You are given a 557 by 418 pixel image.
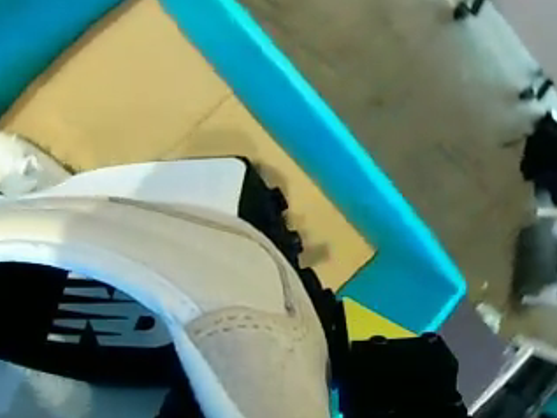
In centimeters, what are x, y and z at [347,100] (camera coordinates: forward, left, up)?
(114.4, -21.9, 34.8)

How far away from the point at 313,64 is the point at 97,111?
93.1 cm

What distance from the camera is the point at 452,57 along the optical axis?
1.213m

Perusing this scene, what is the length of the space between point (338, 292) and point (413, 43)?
44.87 inches

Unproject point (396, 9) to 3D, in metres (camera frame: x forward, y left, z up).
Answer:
(1.144, -0.417, 0.714)

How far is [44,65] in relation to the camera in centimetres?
27.7

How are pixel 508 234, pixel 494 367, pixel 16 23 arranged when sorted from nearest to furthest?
pixel 16 23, pixel 494 367, pixel 508 234

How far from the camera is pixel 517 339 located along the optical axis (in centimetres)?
145.1

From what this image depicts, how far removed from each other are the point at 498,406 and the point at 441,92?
1362 mm

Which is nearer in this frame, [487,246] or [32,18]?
[32,18]

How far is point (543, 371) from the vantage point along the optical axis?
1.203m

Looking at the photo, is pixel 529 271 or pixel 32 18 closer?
pixel 32 18

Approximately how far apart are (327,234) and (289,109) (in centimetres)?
15.4

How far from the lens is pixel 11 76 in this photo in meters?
0.244

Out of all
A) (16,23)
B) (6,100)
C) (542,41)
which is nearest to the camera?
(16,23)

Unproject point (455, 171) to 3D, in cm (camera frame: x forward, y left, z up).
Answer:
(126.3, -65.9, 13.0)

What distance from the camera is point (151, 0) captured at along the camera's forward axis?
29.4 cm

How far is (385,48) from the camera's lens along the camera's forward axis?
115.1 centimetres

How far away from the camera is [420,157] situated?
1223 millimetres

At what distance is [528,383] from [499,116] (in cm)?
118.4

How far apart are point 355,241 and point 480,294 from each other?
4.278ft

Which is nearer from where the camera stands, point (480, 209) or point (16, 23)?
point (16, 23)

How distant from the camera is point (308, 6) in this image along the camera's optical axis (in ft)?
3.543
